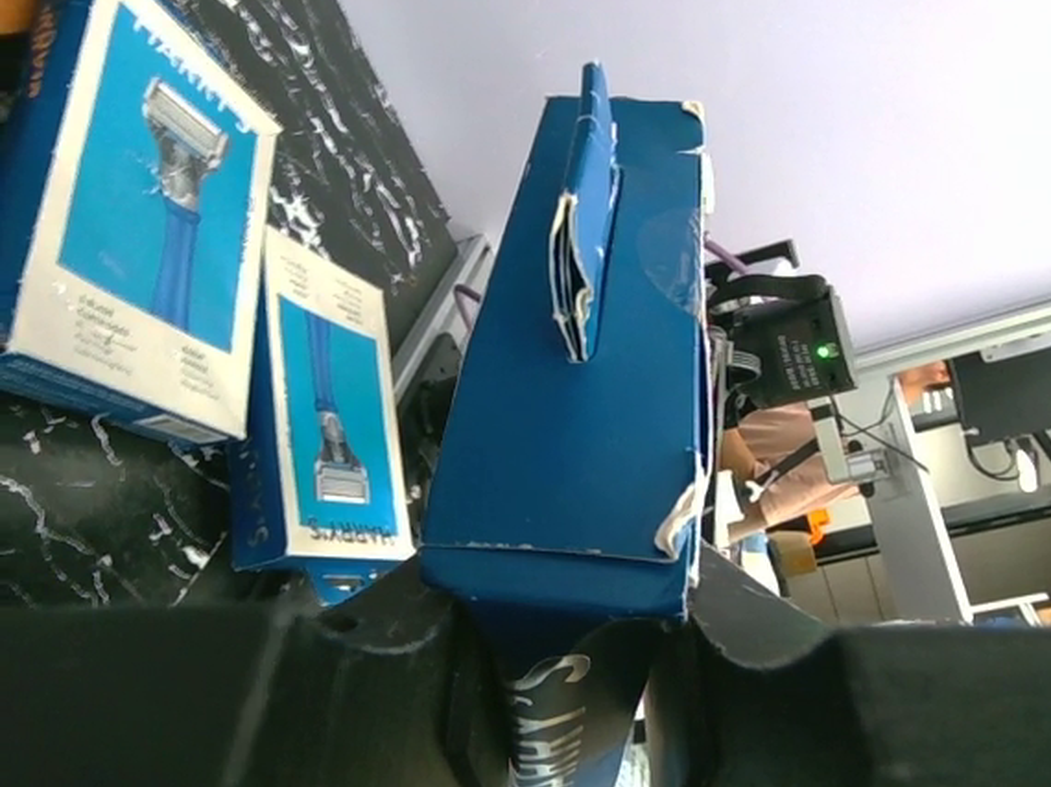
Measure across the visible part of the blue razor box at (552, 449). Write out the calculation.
True span ≈ 3.7 cm
Edges: (446, 429), (705, 479)
Apparent span = sqrt((705 - 446)^2 + (479 - 429)^2) = 264 px
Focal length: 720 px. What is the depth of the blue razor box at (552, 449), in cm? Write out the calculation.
Depth = focal length * true span / apparent span = 720 * 3.7 / 264 = 10.1 cm
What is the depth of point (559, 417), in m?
0.10
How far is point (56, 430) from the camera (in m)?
0.29
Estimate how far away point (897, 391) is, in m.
0.98
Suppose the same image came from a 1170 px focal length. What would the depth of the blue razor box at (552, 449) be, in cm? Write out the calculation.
Depth = focal length * true span / apparent span = 1170 * 3.7 / 264 = 16.4 cm
